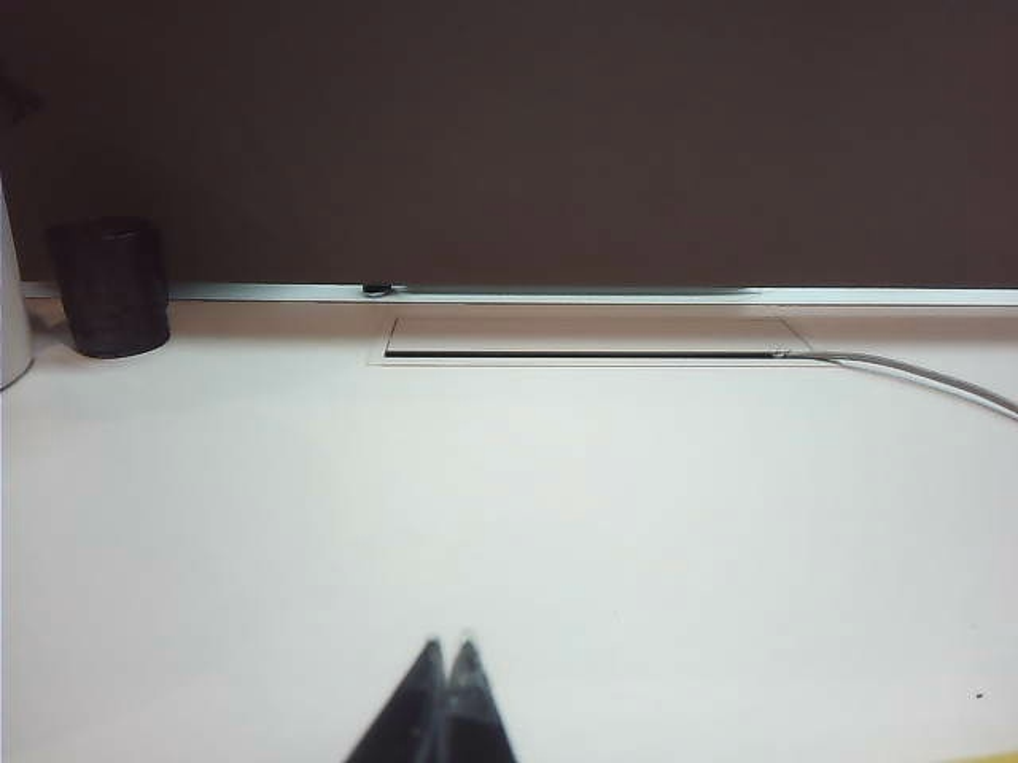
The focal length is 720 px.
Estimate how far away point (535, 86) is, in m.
0.63
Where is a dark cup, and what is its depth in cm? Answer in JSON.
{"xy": [107, 258], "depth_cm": 57.2}
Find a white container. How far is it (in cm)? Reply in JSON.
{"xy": [16, 340], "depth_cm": 55.0}
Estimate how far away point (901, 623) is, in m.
0.34
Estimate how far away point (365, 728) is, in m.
0.28
